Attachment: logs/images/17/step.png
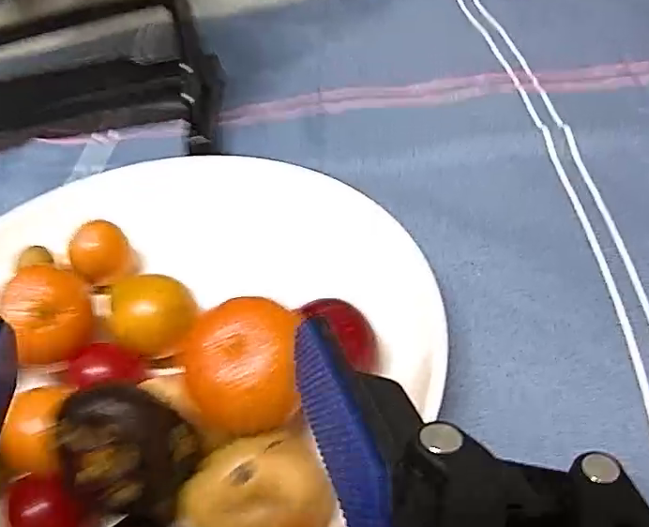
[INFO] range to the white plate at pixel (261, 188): 11.5 inches
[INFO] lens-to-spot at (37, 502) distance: 6.3 inches
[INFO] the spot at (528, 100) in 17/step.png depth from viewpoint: 13.3 inches
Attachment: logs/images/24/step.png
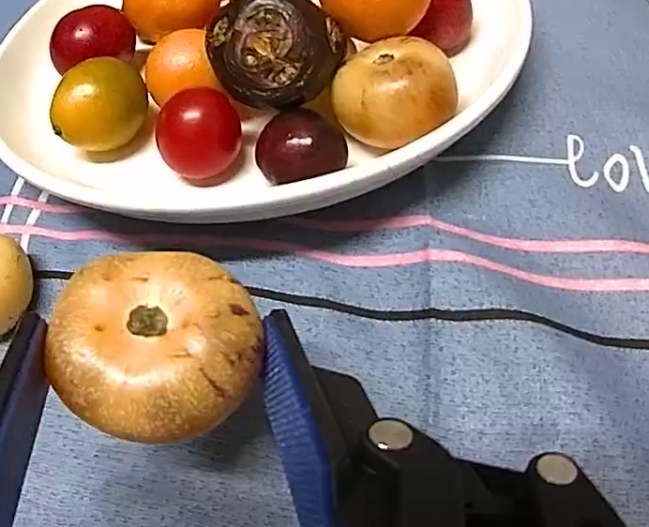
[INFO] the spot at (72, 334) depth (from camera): 4.2 inches
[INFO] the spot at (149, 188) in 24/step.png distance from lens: 8.3 inches
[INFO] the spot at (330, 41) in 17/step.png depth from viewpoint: 17.7 inches
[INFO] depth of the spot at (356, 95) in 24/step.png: 7.3 inches
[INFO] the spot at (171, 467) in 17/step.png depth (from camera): 6.4 inches
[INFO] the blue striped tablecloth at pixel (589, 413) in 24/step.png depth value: 5.9 inches
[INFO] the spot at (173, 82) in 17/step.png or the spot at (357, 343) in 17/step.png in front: the spot at (357, 343) in 17/step.png
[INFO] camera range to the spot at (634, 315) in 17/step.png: 8.9 inches
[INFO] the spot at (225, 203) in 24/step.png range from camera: 6.4 inches
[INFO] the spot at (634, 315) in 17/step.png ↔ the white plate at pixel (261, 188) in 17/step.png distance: 7.6 inches
